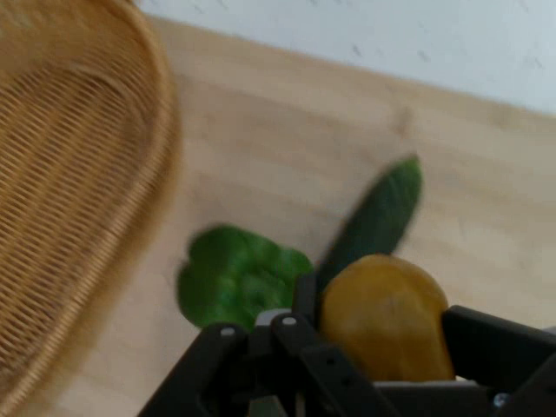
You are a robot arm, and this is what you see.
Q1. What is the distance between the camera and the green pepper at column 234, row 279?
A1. Around 0.304 metres.

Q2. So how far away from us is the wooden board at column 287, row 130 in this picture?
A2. Around 0.414 metres.

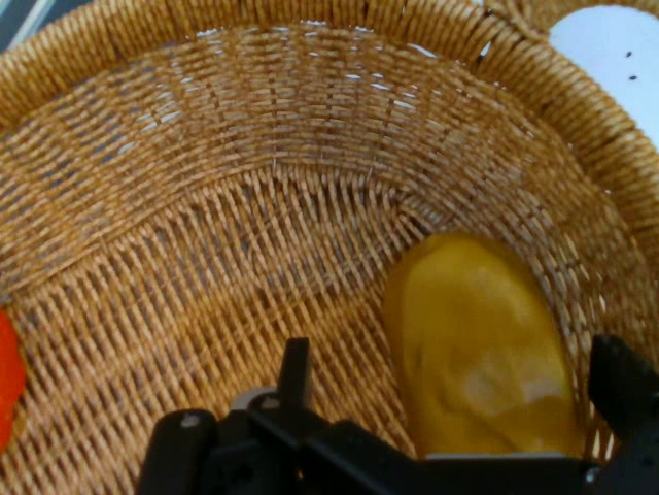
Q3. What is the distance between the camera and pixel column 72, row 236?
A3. Around 0.255 metres.

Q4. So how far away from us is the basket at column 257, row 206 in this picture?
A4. Around 0.263 metres.

